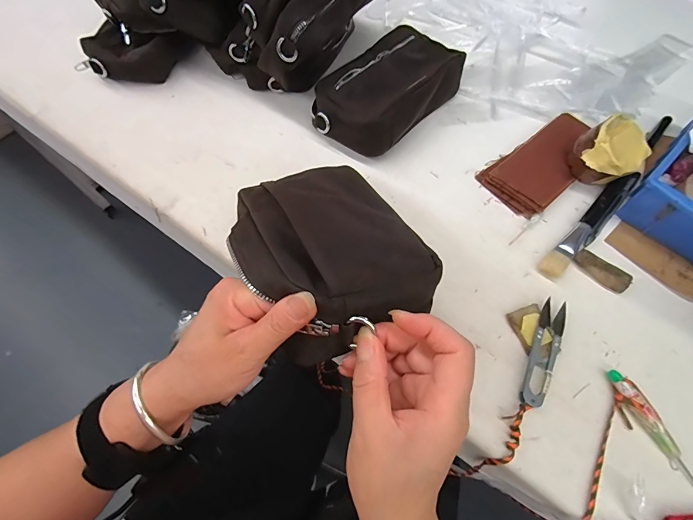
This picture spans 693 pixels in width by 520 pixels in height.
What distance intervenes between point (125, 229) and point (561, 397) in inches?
85.82

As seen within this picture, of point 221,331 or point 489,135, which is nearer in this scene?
point 221,331

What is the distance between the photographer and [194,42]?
19.97 inches

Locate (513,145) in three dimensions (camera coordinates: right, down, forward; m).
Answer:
(0.207, -0.143, 0.439)

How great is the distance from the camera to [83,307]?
196.8 centimetres

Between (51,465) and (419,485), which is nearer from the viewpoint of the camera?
(419,485)

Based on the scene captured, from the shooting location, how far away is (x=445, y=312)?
33.9 cm

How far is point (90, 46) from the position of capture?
1.597ft

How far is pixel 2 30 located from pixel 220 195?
0.946 metres

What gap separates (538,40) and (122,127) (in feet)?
1.952

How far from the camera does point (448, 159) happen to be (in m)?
0.432

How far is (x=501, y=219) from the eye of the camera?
390mm

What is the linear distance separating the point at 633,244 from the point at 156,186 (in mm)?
529

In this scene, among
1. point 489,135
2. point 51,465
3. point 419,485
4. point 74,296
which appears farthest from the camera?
point 74,296

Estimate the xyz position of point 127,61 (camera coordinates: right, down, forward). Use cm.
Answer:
(-29.9, -27.0, 47.9)

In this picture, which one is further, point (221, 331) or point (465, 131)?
point (465, 131)

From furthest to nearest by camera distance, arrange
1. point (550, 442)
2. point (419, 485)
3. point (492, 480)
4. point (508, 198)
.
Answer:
point (508, 198)
point (492, 480)
point (550, 442)
point (419, 485)

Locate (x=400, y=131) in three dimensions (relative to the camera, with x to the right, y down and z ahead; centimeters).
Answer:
(6.3, -15.0, 41.1)

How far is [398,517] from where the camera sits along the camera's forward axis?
189 mm

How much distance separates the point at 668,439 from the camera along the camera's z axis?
0.918ft

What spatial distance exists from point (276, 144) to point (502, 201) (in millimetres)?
282

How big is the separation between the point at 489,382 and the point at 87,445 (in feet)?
1.024

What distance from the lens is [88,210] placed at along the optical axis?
184.5 cm
